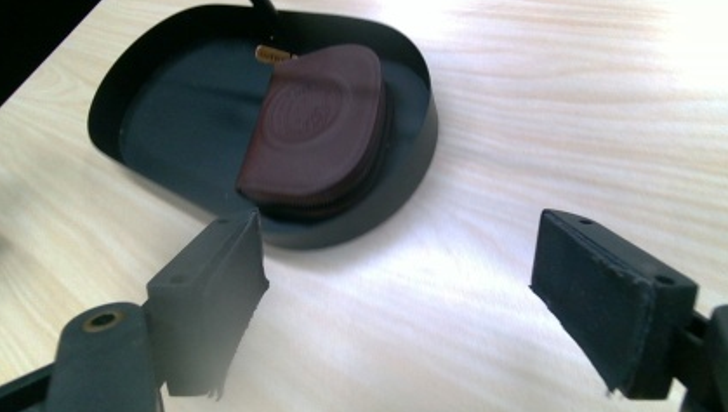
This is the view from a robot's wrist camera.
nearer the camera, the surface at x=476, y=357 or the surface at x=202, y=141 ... surface at x=476, y=357
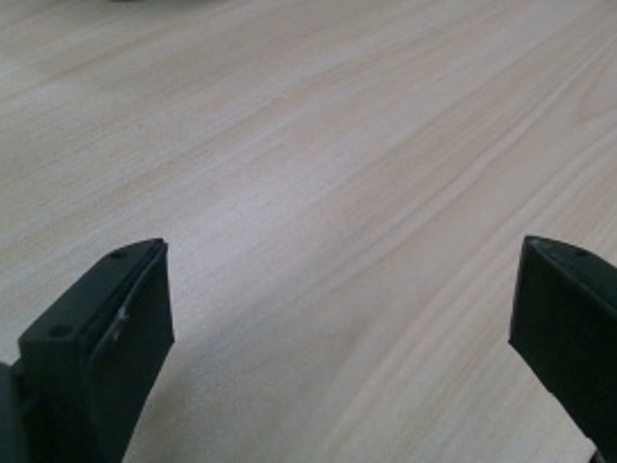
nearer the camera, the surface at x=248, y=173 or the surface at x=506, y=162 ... surface at x=248, y=173
